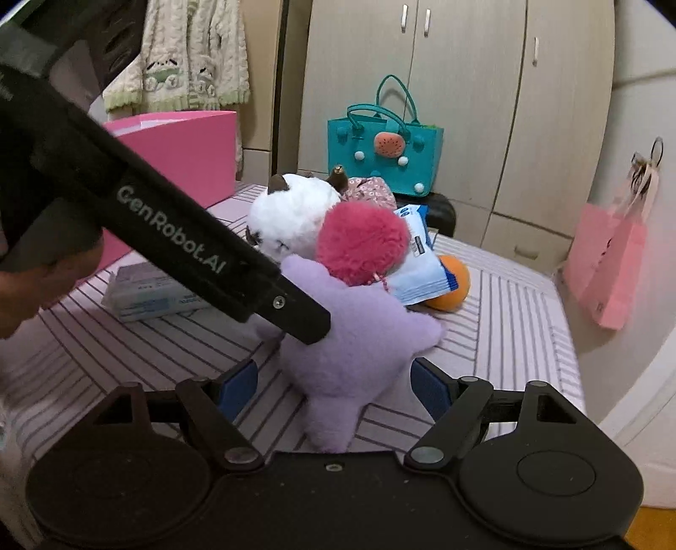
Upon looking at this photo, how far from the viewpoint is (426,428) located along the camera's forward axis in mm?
146

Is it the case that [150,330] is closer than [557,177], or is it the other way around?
[150,330]

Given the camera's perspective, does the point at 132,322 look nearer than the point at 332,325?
No

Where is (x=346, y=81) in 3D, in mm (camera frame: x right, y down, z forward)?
(44, -685, 851)

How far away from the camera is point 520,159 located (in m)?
0.82

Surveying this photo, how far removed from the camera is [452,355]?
0.19 meters

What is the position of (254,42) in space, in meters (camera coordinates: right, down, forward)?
(-0.308, -0.985, 0.913)

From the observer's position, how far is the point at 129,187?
0.06m

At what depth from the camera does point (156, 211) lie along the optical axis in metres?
0.06

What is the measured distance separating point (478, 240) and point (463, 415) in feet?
3.56

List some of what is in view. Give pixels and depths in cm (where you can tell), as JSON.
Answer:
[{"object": "tissue pack", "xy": [148, 292], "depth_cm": 17.6}, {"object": "orange ball", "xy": [460, 277]}, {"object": "pink box", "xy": [186, 152], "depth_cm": 27.3}]

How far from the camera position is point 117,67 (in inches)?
3.67

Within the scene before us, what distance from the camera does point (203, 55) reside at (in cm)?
78.7

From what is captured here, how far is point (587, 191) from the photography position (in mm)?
773

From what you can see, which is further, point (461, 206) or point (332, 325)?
point (461, 206)

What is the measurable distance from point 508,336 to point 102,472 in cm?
24.8

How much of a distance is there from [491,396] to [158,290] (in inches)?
7.46

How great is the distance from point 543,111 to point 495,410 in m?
1.07
